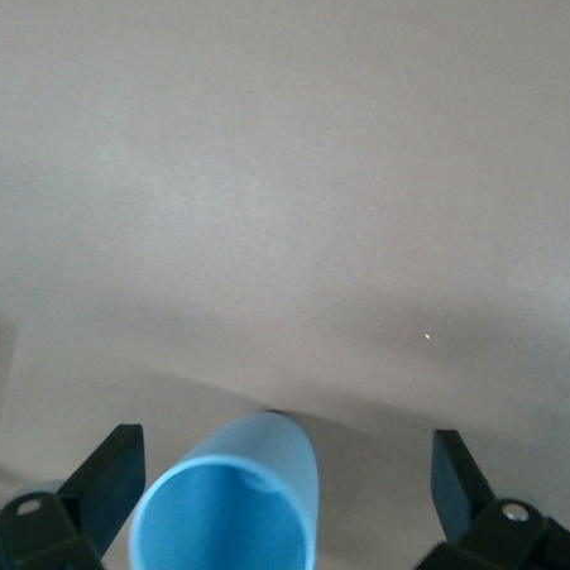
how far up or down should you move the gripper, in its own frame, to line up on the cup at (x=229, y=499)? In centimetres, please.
It's 8.1 cm down.

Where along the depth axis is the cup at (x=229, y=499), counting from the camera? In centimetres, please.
Looks like 28.4 cm.

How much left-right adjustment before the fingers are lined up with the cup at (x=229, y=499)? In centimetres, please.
From here, 4.3 cm to the left.

